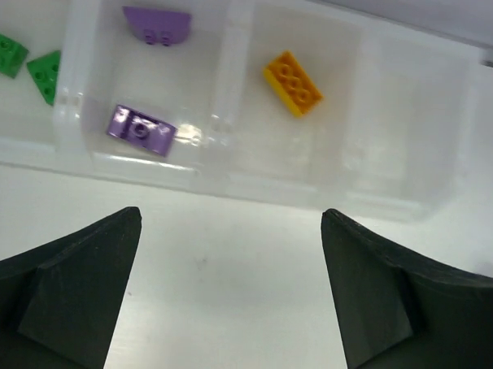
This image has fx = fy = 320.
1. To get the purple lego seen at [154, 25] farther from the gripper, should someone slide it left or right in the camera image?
Left.
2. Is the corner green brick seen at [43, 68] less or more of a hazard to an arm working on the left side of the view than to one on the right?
More.
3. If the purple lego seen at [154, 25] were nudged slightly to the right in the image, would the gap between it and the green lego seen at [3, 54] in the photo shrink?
No.
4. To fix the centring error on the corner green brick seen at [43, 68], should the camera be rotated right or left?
Left.
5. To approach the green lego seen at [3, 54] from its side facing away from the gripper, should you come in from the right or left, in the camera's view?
Left.
